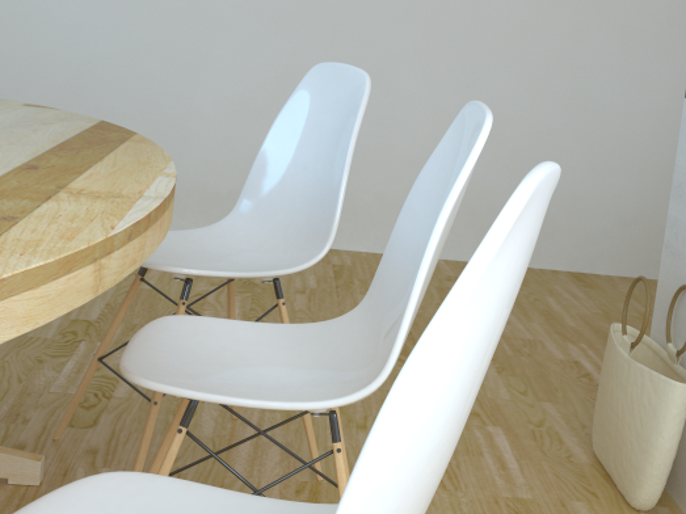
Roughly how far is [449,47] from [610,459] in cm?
264

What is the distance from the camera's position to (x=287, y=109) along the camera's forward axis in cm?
273

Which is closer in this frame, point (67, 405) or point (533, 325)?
point (67, 405)

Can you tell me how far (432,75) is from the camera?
499cm

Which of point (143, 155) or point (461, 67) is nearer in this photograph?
point (143, 155)

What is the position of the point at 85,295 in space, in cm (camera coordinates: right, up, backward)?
(-28, -4, -130)

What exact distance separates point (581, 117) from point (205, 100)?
1.64 metres

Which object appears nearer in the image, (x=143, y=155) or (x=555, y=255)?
(x=143, y=155)

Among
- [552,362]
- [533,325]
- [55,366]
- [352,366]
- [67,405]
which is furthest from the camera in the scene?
[533,325]

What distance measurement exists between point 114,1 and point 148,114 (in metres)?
0.49

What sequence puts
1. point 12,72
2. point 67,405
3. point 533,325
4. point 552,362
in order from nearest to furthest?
point 67,405
point 552,362
point 533,325
point 12,72

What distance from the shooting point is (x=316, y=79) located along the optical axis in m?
2.69

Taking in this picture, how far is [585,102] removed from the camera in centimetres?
504

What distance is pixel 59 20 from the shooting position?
489 centimetres

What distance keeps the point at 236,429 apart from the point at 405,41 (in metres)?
2.55

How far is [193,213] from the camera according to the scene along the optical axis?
5073 mm

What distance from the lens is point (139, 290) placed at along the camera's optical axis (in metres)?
4.07

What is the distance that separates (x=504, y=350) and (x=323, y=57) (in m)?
1.76

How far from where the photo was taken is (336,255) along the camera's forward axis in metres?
5.01

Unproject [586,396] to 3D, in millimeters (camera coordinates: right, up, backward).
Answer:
(712, -408, -3379)

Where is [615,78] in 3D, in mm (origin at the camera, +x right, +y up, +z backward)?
(1207, 791, -5024)

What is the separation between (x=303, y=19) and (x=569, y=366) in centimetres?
205

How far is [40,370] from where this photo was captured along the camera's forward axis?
314cm
